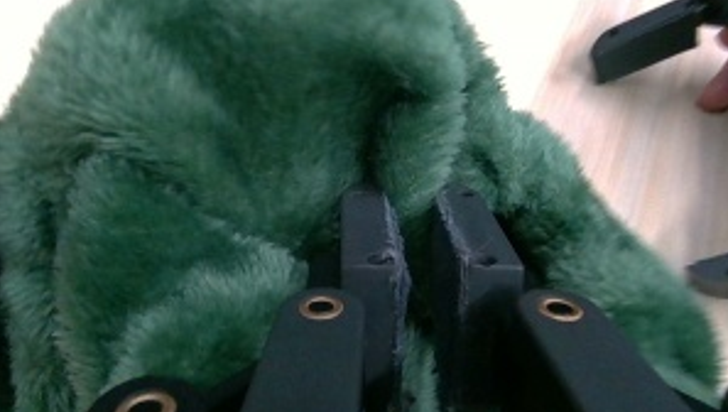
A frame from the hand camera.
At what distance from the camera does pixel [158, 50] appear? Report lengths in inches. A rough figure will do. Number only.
3

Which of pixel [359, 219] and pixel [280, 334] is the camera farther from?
pixel [359, 219]

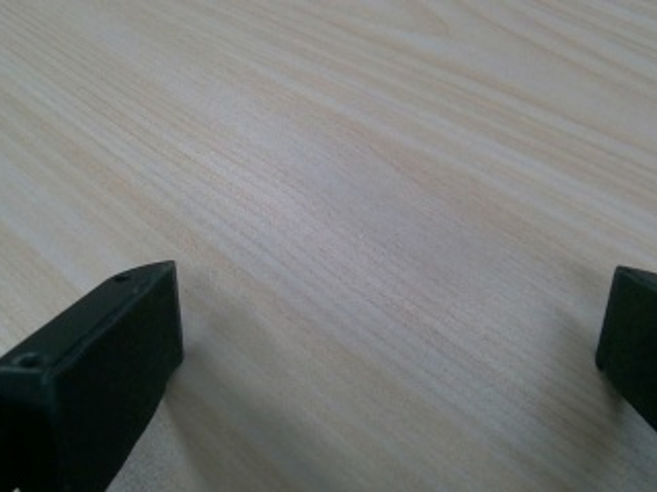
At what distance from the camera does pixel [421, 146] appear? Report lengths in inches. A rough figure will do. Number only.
5

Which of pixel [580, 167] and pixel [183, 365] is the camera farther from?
pixel [580, 167]

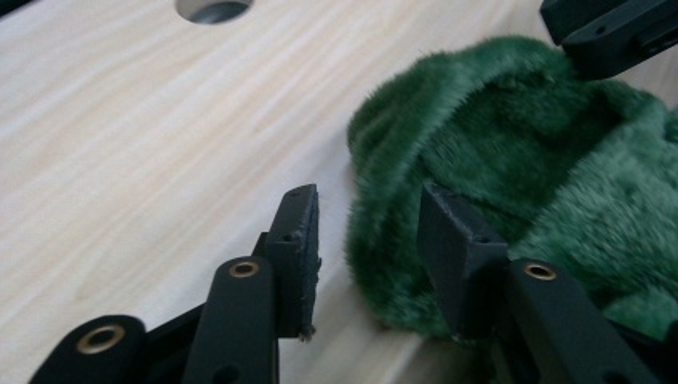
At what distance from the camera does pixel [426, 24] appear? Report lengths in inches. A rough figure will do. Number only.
8

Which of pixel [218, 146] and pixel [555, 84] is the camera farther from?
pixel [218, 146]

